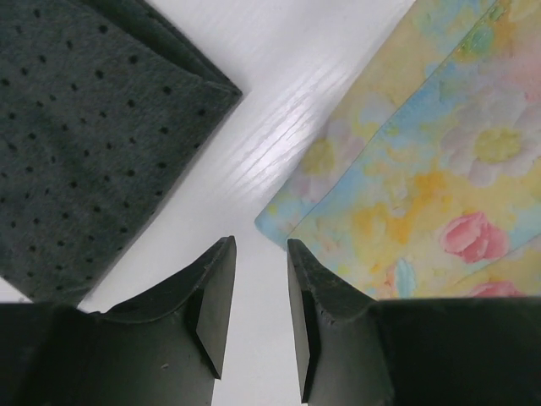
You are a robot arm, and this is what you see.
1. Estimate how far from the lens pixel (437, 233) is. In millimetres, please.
Pixel (437, 233) is at a depth of 196 mm.
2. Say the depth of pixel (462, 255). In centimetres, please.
The camera sees pixel (462, 255) at a depth of 19.6 cm.
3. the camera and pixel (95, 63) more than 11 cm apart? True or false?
true
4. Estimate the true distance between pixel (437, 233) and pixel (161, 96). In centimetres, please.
Going straight from pixel (437, 233) to pixel (161, 96) covers 17.5 cm.
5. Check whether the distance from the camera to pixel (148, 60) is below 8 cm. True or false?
false
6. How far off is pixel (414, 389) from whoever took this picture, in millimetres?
The range from the camera to pixel (414, 389) is 29 mm.
